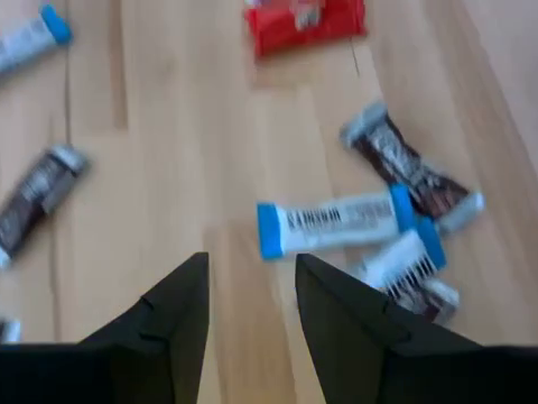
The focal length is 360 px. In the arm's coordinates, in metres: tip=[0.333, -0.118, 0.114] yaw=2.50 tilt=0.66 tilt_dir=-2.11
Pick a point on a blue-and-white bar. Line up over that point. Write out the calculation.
Blue-and-white bar: pixel (335, 222)
Going straight down, the gripper lands at: (254, 294)
Gap right in the image ≈ 0.048 m
Gap up in the image ≈ 0.039 m
Image right, in the arm's axes = (cos(yaw), sin(yaw)) = (cos(2.50), sin(2.50)) = (-0.801, 0.598)
Image up, in the arm's axes = (-sin(yaw), cos(yaw)) = (-0.598, -0.801)
Move = gap right × image right + gap up × image up = 0.048 × (-0.801, 0.598) + 0.039 × (-0.598, -0.801) = (-0.062, -0.003) m
Goal = tip + move = (0.333, -0.118) + (-0.062, -0.003) = (0.271, -0.121) m
Length of the move = √((-0.062)² + (-0.003)²) = 0.062 m
Lined up already (within 0.02 m)? 0.062 ≥ 0.02, so no
